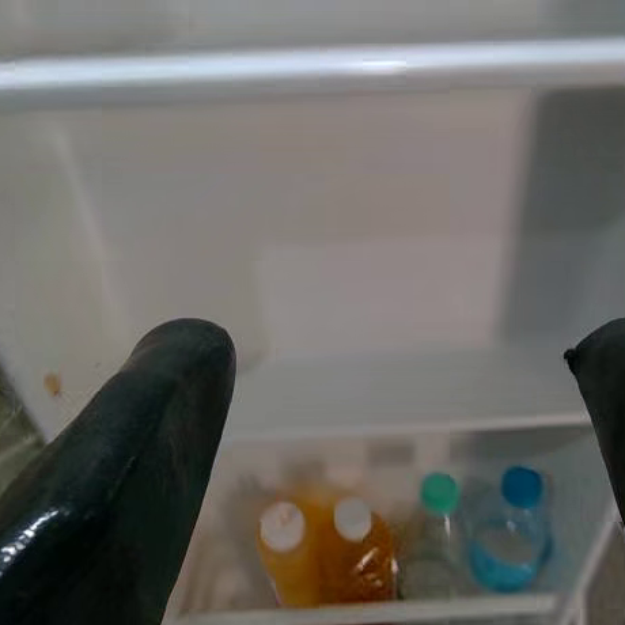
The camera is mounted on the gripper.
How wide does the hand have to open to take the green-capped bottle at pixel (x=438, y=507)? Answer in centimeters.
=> Approx. 4.4 cm
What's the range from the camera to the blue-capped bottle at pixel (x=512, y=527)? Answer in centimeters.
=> Approx. 42.4 cm
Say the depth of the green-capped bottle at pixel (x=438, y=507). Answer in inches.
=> Approx. 16.9 in
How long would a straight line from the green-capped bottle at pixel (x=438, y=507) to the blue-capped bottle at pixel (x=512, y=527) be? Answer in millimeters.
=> Approx. 60 mm
